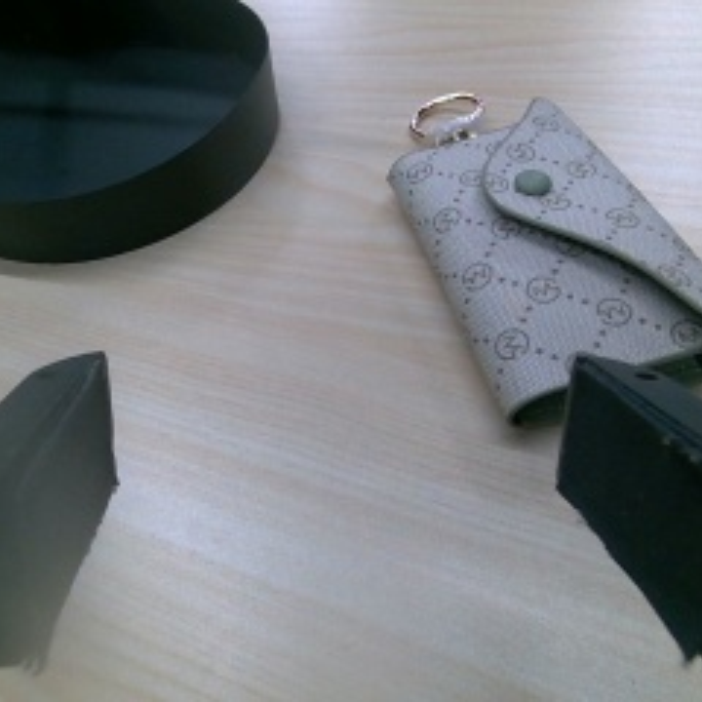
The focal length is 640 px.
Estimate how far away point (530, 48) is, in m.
0.28
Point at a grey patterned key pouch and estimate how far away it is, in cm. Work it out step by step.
Pixel: (571, 273)
Edge pixels: (448, 301), (648, 202)
Span in the image = √((648 − 448)² + (301 − 202)²) = 223 px
Real span ≈ 6.1 cm
Depth = focal length × real span / span in the image = 640 × 6.1 / 223 = 17.5 cm
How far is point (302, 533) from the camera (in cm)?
16.0
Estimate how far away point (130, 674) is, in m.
0.15
